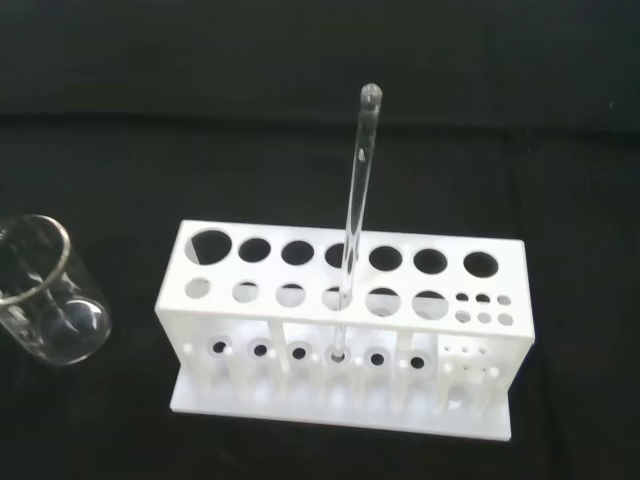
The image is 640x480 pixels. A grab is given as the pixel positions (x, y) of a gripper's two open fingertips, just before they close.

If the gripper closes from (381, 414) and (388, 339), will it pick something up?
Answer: No

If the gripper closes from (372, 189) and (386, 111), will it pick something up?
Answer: Yes

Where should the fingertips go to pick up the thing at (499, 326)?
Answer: [[341, 171], [347, 121]]

